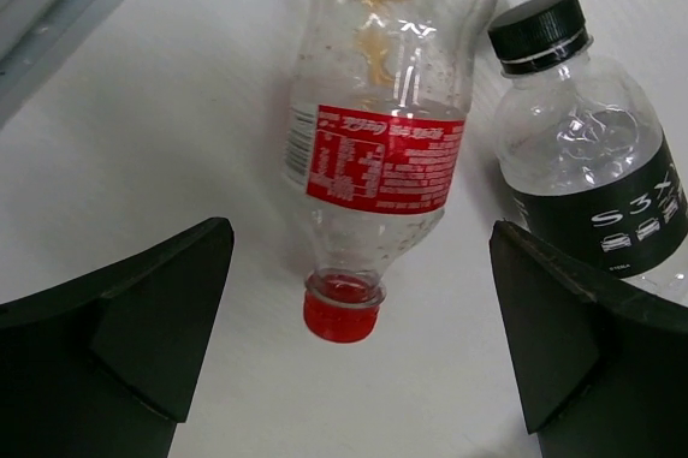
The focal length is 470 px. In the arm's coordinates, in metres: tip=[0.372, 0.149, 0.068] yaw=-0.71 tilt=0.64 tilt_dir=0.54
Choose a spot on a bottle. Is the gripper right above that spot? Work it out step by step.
Bottle: at (586, 164)
Spot straight below the gripper: (358, 230)
Offset right in the picture ≈ 0.079 m
Offset up in the picture ≈ 0.017 m
Picture right, in the arm's axes = (cos(yaw), sin(yaw)) = (cos(-0.71), sin(-0.71)) = (0.758, -0.652)
Picture up, in the arm's axes = (-sin(yaw), cos(yaw)) = (0.652, 0.758)
Move = offset right × picture right + offset up × picture up = 0.079 × (0.758, -0.652) + 0.017 × (0.652, 0.758) = (0.071, -0.039) m
New position = tip + move = (0.372, 0.149) + (0.071, -0.039) = (0.443, 0.110) m
Distance to move = √(0.071² + (-0.039)²) = 0.081 m
Lined up (within 0.02 m)? 0.081 ≥ 0.02, so no
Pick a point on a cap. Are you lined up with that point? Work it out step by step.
Cap: at (535, 35)
Spot straight below the gripper: (358, 230)
Offset right in the picture ≈ 0.061 m
Offset up in the picture ≈ 0.060 m
Picture right, in the arm's axes = (cos(yaw), sin(yaw)) = (cos(-0.71), sin(-0.71)) = (0.758, -0.652)
Picture up, in the arm's axes = (-sin(yaw), cos(yaw)) = (0.652, 0.758)
Move = offset right × picture right + offset up × picture up = 0.061 × (0.758, -0.652) + 0.060 × (0.652, 0.758) = (0.085, 0.006) m
New position = tip + move = (0.372, 0.149) + (0.085, 0.006) = (0.457, 0.155) m
Distance to move = √(0.085² + 0.006²) = 0.085 m
Lined up (within 0.02 m)? 0.085 ≥ 0.02, so no
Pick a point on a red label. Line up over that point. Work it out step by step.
Red label: at (378, 164)
Spot straight below the gripper: (358, 230)
Offset right in the picture ≈ 0.005 m
Offset up in the picture ≈ 0.022 m
Picture right, in the arm's axes = (cos(yaw), sin(yaw)) = (cos(-0.71), sin(-0.71)) = (0.758, -0.652)
Picture up, in the arm's axes = (-sin(yaw), cos(yaw)) = (0.652, 0.758)
Move = offset right × picture right + offset up × picture up = 0.005 × (0.758, -0.652) + 0.022 × (0.652, 0.758) = (0.018, 0.013) m
New position = tip + move = (0.372, 0.149) + (0.018, 0.013) = (0.390, 0.162) m
Distance to move = √(0.018² + 0.013²) = 0.022 m
Lined up before the move (within 0.02 m)? 0.022 ≥ 0.02, so no
